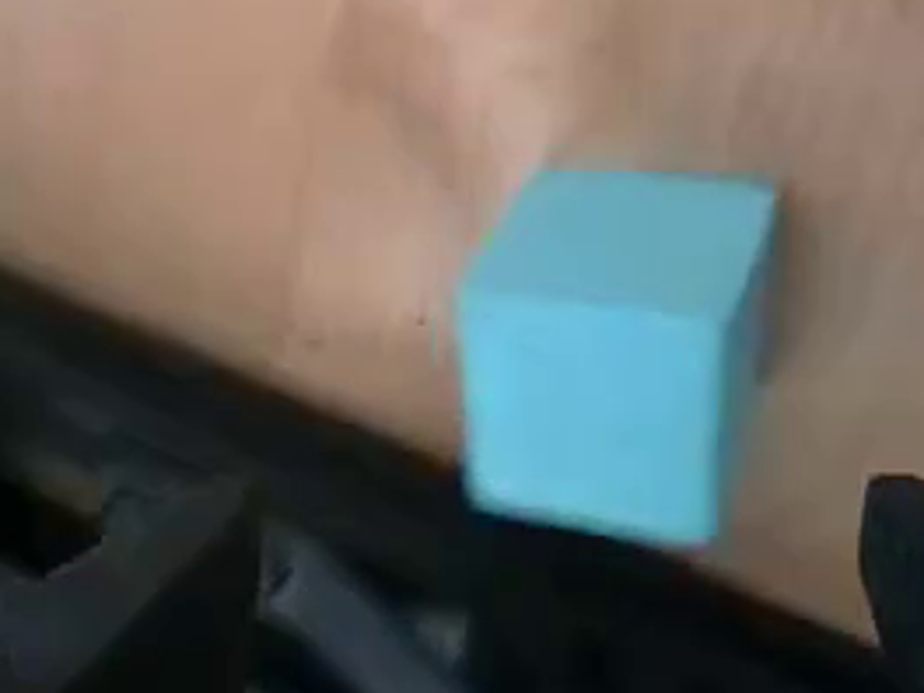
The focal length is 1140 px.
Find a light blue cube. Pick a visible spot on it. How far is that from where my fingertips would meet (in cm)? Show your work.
Where the fingertips would meet: pixel (552, 535), depth ≈ 11.0 cm
Light blue cube: pixel (621, 351), depth ≈ 11.6 cm
Ahead = object depth − fingertip depth = 11.6 − 11.0 = 0.6 cm
Right of the fingertips ≈ 0.8 cm
Down from the fingertips ≈ -1.8 cm
Straight-line distance = √(ahead² + right² + down²) = √(0.6² + 0.8² + (-1.8)²) = 2.1 cm
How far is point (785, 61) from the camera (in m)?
0.123
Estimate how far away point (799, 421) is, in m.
0.149
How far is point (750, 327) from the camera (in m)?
0.126
